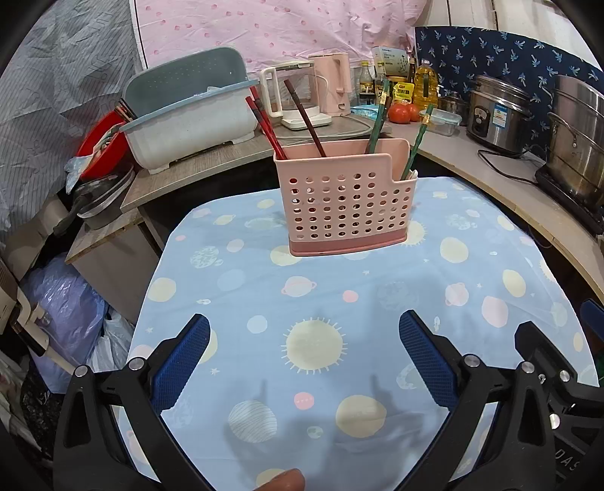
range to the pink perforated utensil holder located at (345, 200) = 11.1 in
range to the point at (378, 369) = 8.1 in
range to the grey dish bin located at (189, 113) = 18.6 in
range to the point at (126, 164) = 22.8 in
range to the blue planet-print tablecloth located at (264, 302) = 11.2 in
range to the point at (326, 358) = 8.8 in
